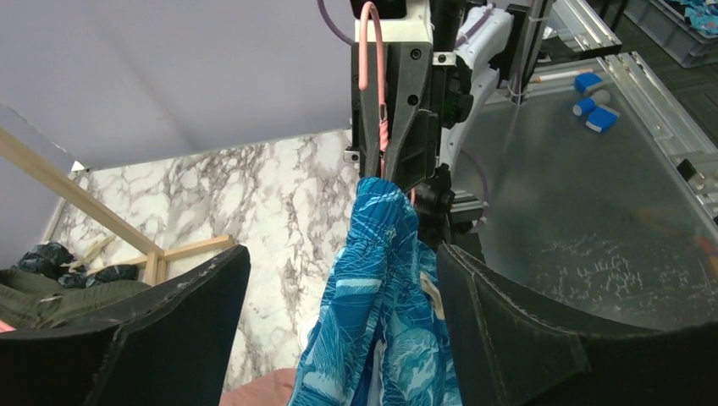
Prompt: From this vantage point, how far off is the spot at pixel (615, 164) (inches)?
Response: It's about 27 in away.

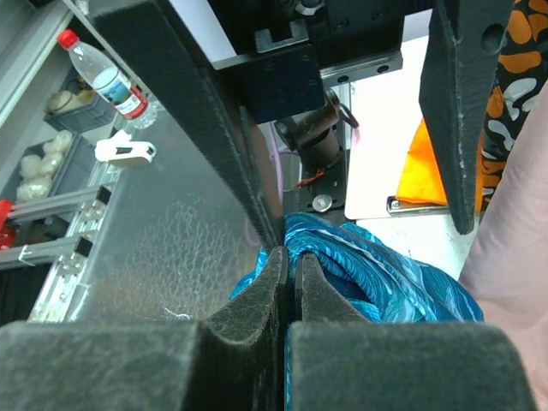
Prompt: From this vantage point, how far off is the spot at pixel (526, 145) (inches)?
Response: It's about 8 in away.

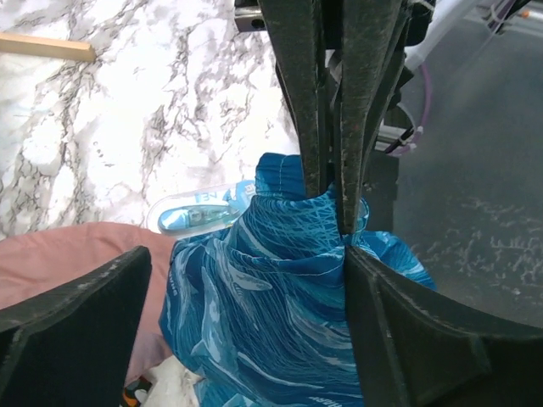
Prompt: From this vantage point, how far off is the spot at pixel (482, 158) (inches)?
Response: It's about 22 in away.

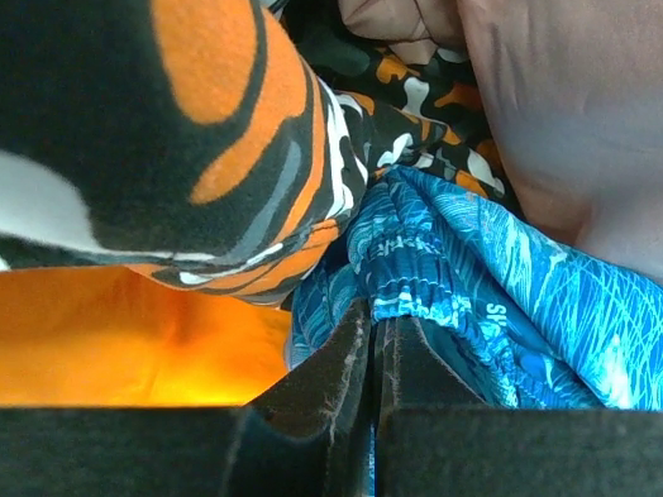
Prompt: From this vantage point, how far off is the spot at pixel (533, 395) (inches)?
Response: It's about 7 in away.

